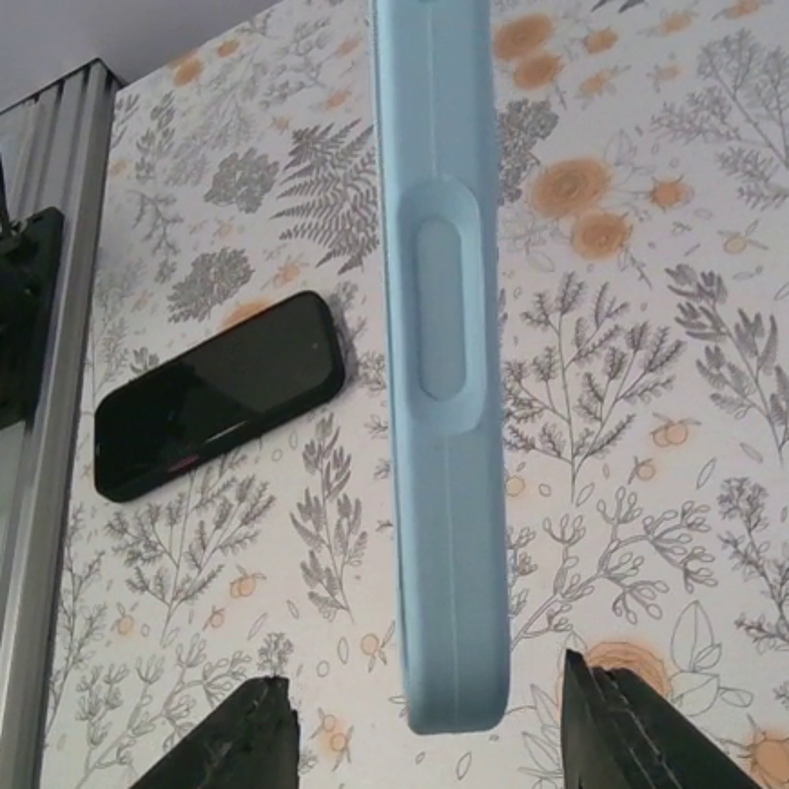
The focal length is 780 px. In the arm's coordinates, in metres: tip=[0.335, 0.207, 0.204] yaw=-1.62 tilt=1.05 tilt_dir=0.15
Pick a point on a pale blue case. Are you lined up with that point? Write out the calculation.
Pale blue case: at (438, 136)
Spot straight below the gripper: (443, 719)
Error right in the picture ≈ 0.016 m
Error up in the picture ≈ 0.047 m
Picture right, in the arm's axes = (cos(yaw), sin(yaw)) = (cos(-1.62), sin(-1.62)) = (-0.049, -0.999)
Picture up, in the arm's axes = (-sin(yaw), cos(yaw)) = (0.999, -0.049)
Move = error right × picture right + error up × picture up = 0.016 × (-0.049, -0.999) + 0.047 × (0.999, -0.049) = (0.046, -0.018) m
Target = tip + move = (0.335, 0.207) + (0.046, -0.018) = (0.381, 0.189) m
Length of the move = √(0.046² + (-0.018)²) = 0.049 m
Lined up (within 0.02 m)? 0.049 ≥ 0.02, so no
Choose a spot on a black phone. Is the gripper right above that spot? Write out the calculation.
Black phone: at (251, 379)
Spot straight below the gripper: (443, 719)
Error right in the picture ≈ -0.174 m
Error up in the picture ≈ 0.228 m
Picture right, in the arm's axes = (cos(yaw), sin(yaw)) = (cos(-1.62), sin(-1.62)) = (-0.049, -0.999)
Picture up, in the arm's axes = (-sin(yaw), cos(yaw)) = (0.999, -0.049)
Move = error right × picture right + error up × picture up = -0.174 × (-0.049, -0.999) + 0.228 × (0.999, -0.049) = (0.236, 0.163) m
Target = tip + move = (0.335, 0.207) + (0.236, 0.163) = (0.571, 0.370) m
Length of the move = √(0.236² + 0.163²) = 0.287 m
Lined up (within 0.02 m)? 0.287 ≥ 0.02, so no
